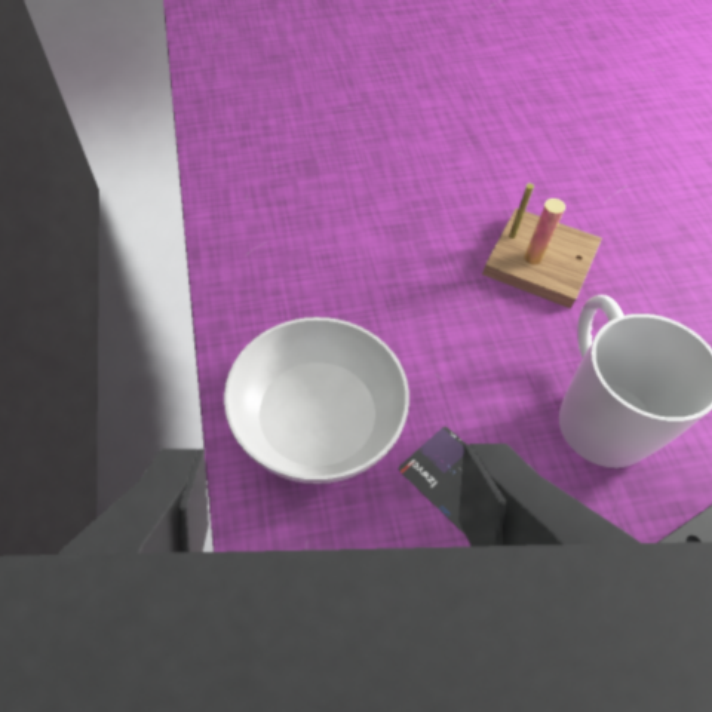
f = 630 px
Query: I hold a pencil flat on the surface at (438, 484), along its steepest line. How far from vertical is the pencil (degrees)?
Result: 90 deg
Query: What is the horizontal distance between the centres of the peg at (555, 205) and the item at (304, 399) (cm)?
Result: 24.5cm
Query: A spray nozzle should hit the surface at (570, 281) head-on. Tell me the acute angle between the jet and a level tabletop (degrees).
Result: 90 deg
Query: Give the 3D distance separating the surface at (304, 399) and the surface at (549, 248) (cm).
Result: 26.7cm
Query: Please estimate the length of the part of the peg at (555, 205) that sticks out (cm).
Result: 6.4cm
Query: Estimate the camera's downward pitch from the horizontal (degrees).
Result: 58 deg
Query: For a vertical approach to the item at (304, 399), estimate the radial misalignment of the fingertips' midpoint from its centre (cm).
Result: 16.7cm
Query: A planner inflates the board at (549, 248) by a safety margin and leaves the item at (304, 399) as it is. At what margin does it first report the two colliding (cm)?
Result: 14.2cm
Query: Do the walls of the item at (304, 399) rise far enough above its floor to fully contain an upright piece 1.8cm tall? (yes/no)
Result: Yes
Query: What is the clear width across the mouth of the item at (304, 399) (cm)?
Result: 13.1cm
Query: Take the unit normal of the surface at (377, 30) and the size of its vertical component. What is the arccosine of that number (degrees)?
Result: 0 deg
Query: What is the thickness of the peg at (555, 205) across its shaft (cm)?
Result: 1.6cm
